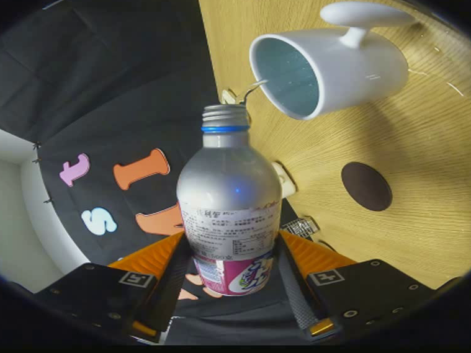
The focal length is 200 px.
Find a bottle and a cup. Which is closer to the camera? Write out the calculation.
Bottle: at (228, 184), depth ≈ 9.8 cm
Cup: at (332, 69), depth ≈ 6.6 cm
Depths: 6.6 < 9.8
Closer: cup
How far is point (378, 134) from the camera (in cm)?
13.0
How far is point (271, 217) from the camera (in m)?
0.108
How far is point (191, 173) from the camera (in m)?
0.107
